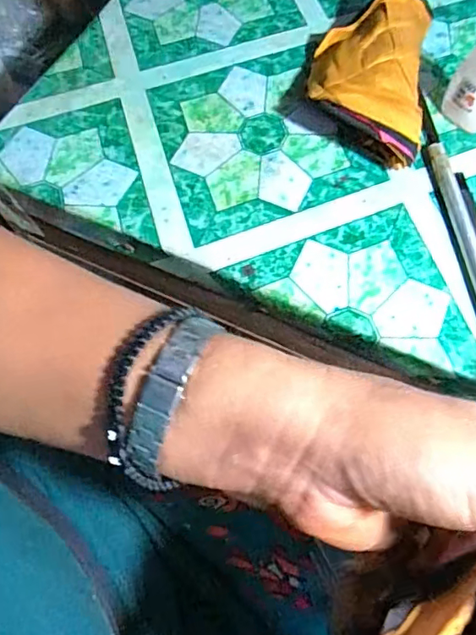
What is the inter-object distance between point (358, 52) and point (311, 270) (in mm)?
180

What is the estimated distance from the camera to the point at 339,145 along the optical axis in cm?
40.4

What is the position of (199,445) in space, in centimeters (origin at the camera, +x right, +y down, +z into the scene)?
(-1.3, 4.4, 18.7)

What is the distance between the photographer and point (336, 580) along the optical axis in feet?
1.16

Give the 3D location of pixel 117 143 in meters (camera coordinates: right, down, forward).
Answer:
(-0.094, -0.137, 0.407)

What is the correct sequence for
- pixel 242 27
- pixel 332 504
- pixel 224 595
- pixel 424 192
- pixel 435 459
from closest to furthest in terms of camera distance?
pixel 435 459, pixel 332 504, pixel 224 595, pixel 424 192, pixel 242 27

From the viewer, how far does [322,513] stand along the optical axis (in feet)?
0.60

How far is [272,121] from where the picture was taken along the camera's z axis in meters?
0.41

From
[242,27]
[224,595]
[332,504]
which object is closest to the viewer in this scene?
[332,504]

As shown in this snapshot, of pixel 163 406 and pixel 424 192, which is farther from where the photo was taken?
pixel 424 192

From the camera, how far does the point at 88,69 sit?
43.4cm

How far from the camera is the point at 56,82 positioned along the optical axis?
1.412 ft

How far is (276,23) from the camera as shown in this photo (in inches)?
17.79

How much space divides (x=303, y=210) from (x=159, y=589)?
26.6cm

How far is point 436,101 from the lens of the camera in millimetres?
417

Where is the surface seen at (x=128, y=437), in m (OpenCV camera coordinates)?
(-0.038, 0.042, 0.190)

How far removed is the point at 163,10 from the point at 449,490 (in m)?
0.47

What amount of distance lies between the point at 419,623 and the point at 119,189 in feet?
1.06

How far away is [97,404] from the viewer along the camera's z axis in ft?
0.63

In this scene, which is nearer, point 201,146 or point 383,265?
point 383,265

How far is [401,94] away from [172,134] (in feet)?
0.58

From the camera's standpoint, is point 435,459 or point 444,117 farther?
point 444,117
